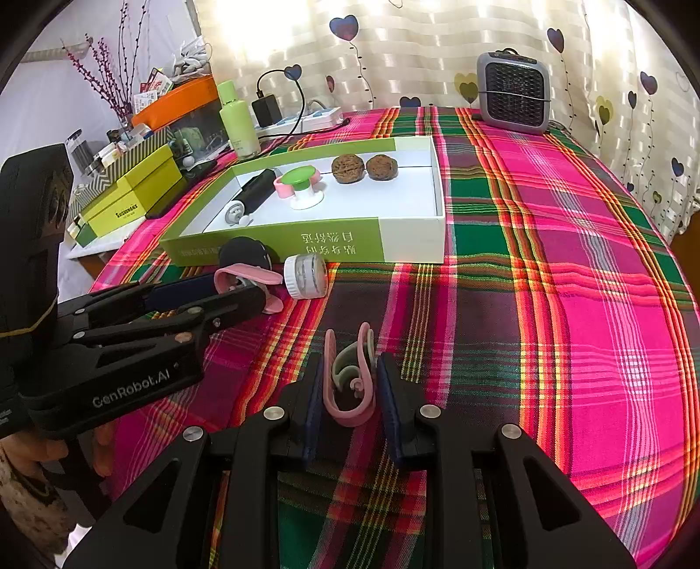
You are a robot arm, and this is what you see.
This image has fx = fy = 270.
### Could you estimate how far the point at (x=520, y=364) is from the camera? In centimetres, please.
10.9 cm

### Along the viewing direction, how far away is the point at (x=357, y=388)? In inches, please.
4.6 in

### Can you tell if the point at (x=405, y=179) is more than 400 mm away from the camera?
no

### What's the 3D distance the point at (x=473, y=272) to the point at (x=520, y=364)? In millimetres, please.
64 mm

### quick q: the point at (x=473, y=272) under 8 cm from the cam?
no

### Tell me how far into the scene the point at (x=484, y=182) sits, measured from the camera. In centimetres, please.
21.4 cm

